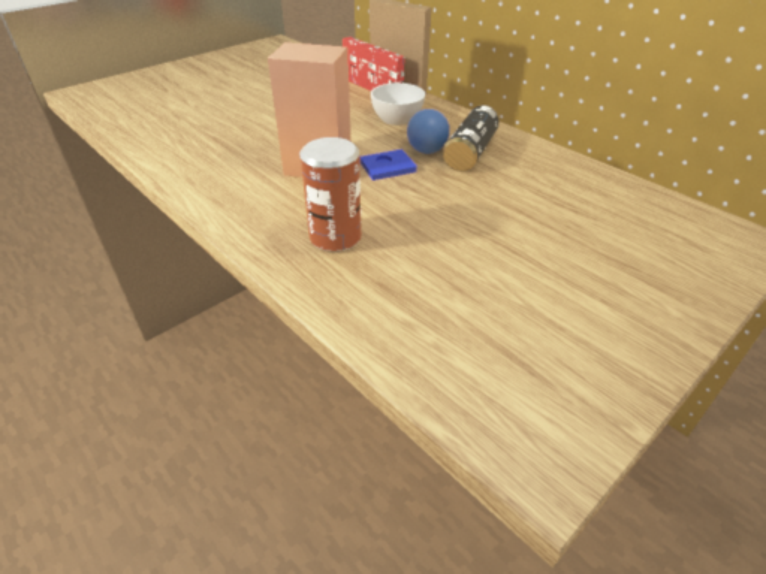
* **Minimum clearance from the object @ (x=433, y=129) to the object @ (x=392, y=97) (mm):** 51
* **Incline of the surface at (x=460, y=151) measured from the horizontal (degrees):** 89
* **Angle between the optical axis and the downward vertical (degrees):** 48
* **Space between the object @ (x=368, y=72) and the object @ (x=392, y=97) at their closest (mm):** 24
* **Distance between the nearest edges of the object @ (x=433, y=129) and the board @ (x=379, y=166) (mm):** 15
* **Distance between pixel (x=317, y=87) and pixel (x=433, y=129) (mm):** 192
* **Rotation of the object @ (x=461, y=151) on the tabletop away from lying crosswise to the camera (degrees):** 66
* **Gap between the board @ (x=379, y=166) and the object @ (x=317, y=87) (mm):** 12
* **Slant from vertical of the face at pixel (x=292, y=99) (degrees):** 0
